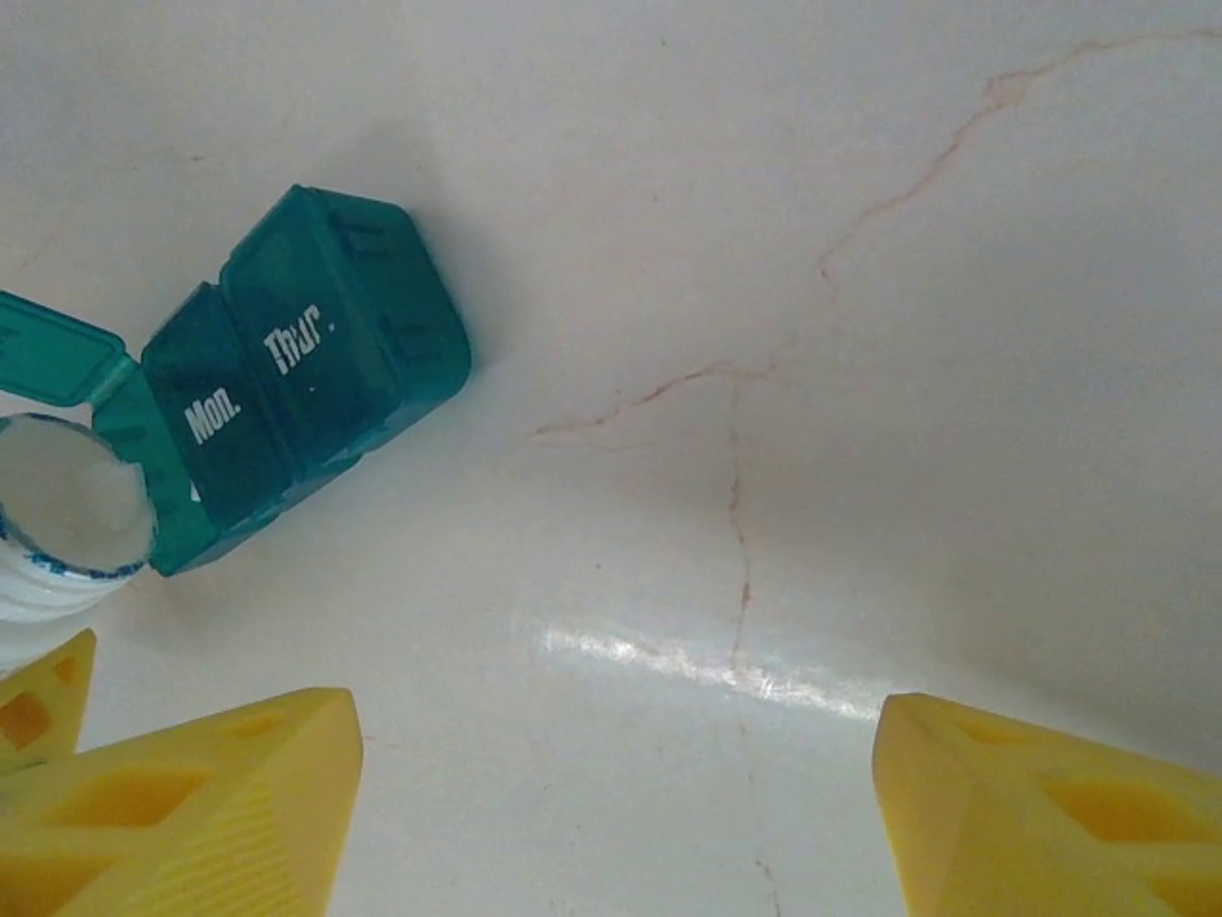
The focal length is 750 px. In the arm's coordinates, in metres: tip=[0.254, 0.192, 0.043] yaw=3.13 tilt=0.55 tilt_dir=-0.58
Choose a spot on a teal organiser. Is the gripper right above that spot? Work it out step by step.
Teal organiser: at (325, 342)
Going straight down, the gripper lands at: (704, 637)
Offset right in the image ~ -0.056 m
Offset up in the image ~ 0.047 m
Image right, in the arm's axes = (cos(yaw), sin(yaw)) = (cos(3.13), sin(3.13)) = (-1.000, 0.012)
Image up, in the arm's axes = (-sin(yaw), cos(yaw)) = (-0.012, -1.000)
Move = offset right * image right + offset up * image up = -0.056 * (-1.000, 0.012) + 0.047 * (-0.012, -1.000) = (0.055, -0.048) m
New position = tip + move = (0.254, 0.192) + (0.055, -0.048) = (0.309, 0.144) m
Distance to move = sqrt(0.055**2 + (-0.048)**2) = 0.073 m
Lined up (within 0.02 m)? 0.073 >= 0.02, so no
